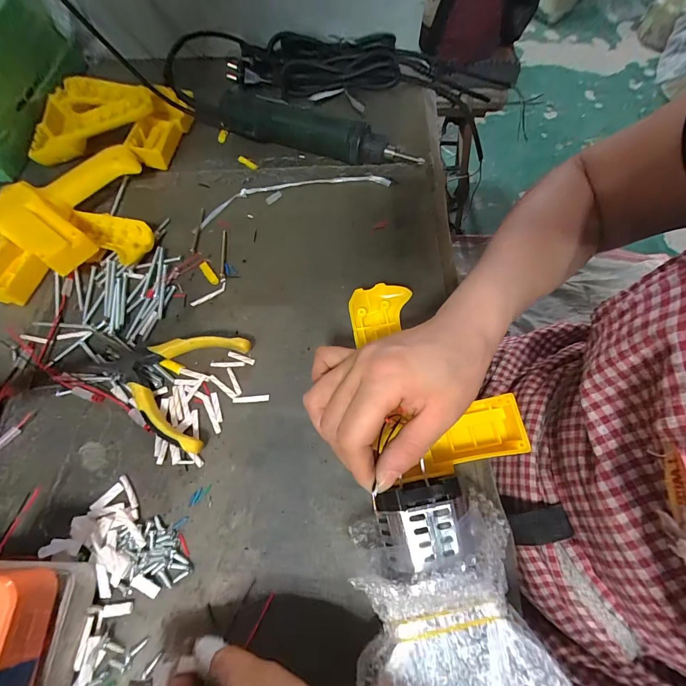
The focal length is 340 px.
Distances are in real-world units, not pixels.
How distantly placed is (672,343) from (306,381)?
0.234 metres

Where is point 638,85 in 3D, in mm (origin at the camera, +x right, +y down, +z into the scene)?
(1387, -1209, 1597)

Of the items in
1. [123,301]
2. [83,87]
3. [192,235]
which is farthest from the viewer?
[83,87]

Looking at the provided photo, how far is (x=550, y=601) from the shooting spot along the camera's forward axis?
290mm

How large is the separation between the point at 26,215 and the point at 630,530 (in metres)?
0.545

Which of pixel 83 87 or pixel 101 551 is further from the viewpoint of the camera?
pixel 83 87

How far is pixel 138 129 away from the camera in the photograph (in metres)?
0.398

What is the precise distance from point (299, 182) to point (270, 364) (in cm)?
22.4

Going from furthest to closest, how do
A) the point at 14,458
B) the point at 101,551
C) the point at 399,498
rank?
1. the point at 14,458
2. the point at 101,551
3. the point at 399,498

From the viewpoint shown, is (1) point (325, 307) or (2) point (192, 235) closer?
(1) point (325, 307)

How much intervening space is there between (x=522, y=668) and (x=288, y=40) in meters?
0.699

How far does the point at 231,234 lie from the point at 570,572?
0.432m

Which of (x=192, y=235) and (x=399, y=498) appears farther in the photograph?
(x=192, y=235)

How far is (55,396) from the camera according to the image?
0.292 meters

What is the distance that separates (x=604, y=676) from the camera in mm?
286

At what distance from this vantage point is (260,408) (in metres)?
0.282

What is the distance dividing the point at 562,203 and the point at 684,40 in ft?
7.156

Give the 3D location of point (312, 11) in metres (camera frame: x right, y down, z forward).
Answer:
(-0.042, -0.449, 0.461)

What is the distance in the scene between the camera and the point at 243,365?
0.983 ft

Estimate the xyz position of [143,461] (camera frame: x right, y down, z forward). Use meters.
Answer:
(-0.159, 0.094, 0.270)

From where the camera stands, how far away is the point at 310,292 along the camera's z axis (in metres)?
0.338

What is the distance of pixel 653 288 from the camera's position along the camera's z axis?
0.200 meters

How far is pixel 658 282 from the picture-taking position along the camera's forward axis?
19.7cm
